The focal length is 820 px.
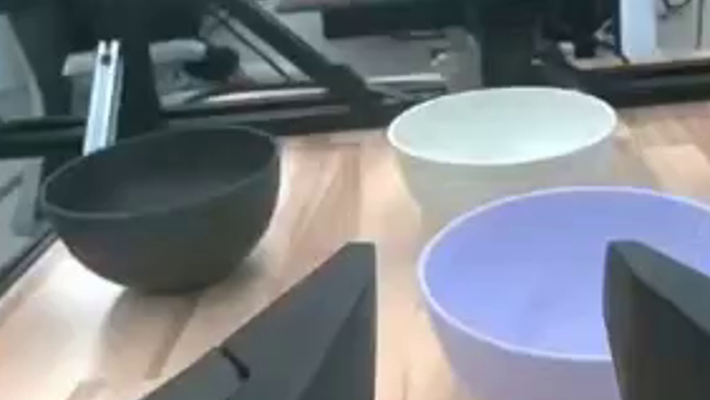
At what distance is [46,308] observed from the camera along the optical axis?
0.540 metres

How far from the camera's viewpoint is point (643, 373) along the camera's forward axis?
9.2 cm

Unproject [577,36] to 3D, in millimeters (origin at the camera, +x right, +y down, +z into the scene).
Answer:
(277, -203, 991)

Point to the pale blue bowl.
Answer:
[585, 290]

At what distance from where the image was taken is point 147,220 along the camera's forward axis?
19.04 inches

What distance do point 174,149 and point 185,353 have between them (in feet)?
0.678

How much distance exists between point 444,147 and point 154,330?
23.7cm

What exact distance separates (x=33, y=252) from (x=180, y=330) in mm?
188

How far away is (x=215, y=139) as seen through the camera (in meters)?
0.623

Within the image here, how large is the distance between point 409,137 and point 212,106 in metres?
0.333

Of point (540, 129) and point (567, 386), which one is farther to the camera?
point (540, 129)

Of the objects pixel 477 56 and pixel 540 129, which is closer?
pixel 540 129

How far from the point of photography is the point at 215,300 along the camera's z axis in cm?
51.9

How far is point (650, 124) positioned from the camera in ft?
2.288

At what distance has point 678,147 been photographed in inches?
25.26

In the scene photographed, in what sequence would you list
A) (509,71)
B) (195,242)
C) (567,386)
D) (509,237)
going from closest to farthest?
(567,386)
(509,237)
(195,242)
(509,71)

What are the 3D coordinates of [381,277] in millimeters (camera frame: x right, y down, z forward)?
(17, 48, 518)

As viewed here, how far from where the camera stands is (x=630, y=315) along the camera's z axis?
0.095 meters
